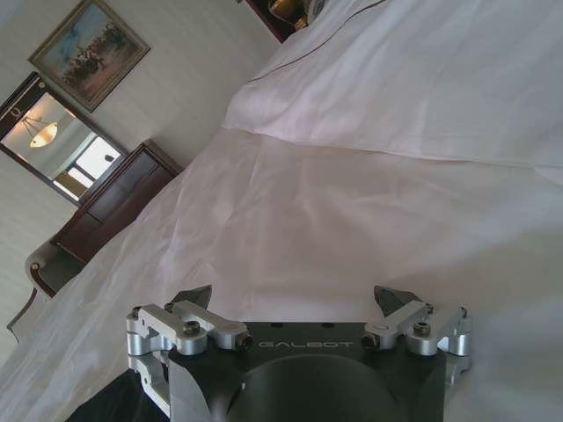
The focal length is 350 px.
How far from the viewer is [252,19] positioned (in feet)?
10.352

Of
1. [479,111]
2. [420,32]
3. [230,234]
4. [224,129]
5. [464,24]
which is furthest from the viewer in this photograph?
[224,129]

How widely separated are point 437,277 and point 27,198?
3767mm

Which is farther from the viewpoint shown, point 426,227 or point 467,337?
point 426,227

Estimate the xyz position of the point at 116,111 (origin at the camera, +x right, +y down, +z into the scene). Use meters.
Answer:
(-1.461, -0.935, 3.101)

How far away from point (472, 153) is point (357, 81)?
7.38 inches

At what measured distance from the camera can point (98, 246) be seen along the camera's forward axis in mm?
2929

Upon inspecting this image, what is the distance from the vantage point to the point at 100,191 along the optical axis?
9.244 ft

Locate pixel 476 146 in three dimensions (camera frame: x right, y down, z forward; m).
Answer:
(0.108, -0.037, 0.187)

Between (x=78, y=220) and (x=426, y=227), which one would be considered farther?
(x=78, y=220)

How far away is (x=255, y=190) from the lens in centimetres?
44.7

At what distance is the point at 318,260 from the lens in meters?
0.250

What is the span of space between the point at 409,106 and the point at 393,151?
3.7 cm

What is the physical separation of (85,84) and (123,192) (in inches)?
40.70

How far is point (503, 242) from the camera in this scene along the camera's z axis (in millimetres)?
157

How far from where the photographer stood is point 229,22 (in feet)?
10.232

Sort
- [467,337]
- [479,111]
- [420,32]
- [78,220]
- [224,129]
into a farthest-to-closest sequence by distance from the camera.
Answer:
1. [78,220]
2. [224,129]
3. [420,32]
4. [479,111]
5. [467,337]

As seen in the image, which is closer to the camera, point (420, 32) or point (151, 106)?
point (420, 32)

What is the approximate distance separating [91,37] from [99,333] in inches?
125.16

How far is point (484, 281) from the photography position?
15.2 centimetres

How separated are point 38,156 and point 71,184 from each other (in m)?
0.346

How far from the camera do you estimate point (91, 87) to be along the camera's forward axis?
2.999 meters

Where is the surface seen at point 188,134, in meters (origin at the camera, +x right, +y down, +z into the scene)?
(-0.855, -0.769, 3.297)
